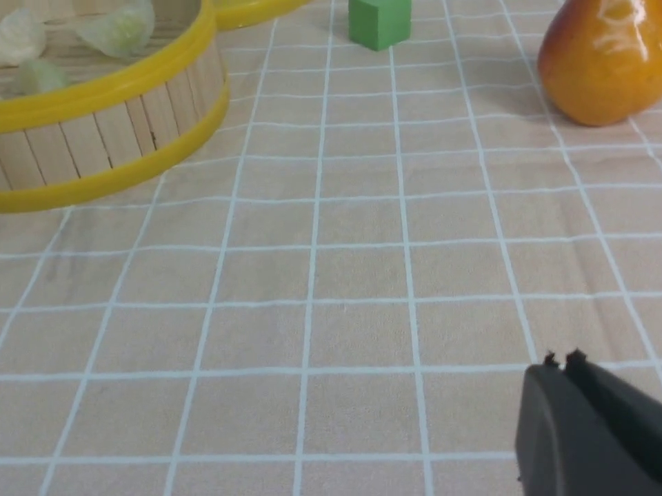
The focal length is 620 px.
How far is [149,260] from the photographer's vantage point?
0.338 m

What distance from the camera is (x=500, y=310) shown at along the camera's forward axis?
297 mm

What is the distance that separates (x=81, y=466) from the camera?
250mm

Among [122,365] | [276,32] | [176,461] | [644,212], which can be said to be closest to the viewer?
[176,461]

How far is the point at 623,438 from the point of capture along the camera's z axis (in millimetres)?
87

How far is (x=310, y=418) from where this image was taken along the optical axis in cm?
25.9

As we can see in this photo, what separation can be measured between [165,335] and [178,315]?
0.042ft

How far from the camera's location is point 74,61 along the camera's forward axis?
450 mm

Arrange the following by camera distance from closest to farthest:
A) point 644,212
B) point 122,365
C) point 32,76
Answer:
1. point 122,365
2. point 644,212
3. point 32,76

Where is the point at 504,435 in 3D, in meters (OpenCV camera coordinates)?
(0.069, 0.074, 0.250)

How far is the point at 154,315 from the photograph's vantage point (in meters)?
0.308

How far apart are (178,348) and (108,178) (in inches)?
5.55

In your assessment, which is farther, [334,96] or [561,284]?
[334,96]

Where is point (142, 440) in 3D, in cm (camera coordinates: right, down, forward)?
(-7.8, 8.0, 25.6)

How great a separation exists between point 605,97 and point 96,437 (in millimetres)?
332

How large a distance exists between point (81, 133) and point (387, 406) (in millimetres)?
232

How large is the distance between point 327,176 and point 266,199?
0.139 feet

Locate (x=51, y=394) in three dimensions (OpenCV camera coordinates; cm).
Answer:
(-12.5, 6.6, 27.6)

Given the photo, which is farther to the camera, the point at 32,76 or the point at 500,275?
the point at 32,76

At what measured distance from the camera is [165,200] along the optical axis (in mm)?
377

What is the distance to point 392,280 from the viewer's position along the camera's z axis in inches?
12.45

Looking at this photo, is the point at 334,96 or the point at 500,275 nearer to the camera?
the point at 500,275

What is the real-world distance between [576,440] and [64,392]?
0.247 meters
